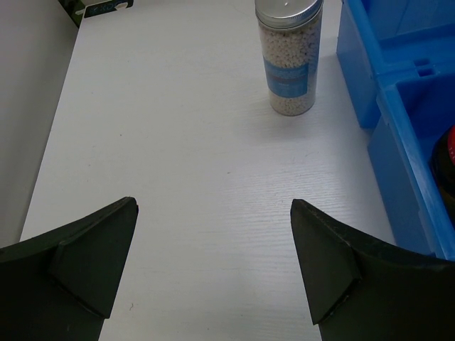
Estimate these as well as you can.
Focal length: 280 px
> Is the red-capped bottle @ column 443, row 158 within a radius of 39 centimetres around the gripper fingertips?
yes
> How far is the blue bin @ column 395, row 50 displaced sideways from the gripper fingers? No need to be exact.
right by 23 centimetres
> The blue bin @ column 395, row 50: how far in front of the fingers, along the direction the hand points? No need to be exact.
27 centimetres
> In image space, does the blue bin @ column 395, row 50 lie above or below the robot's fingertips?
above
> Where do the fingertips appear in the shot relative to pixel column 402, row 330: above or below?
above
